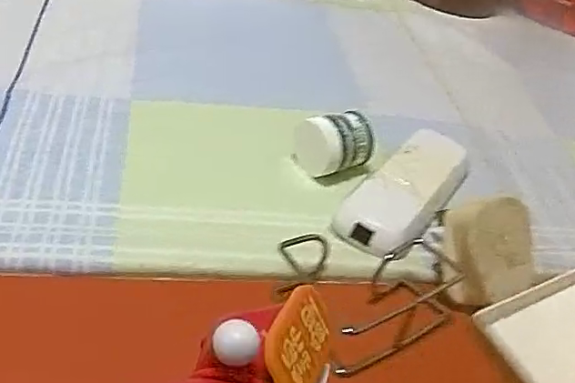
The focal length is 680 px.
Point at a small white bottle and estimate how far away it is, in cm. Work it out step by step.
Location: (331, 145)
Edges: (294, 151), (374, 139)
Size in the image = √((374 - 294)² + (151 - 139)²) = 81 px
Real size ≈ 4.3 cm
Depth = focal length · real size / size in the image = 680 · 4.3 / 81 = 36.1 cm
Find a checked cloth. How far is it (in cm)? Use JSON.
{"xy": [45, 141], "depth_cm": 35.6}
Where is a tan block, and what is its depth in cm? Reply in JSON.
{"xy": [487, 251], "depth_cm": 28.5}
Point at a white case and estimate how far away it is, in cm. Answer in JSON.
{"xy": [402, 191], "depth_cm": 33.4}
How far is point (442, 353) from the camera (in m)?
0.283
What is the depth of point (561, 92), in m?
0.485
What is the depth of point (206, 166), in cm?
35.5
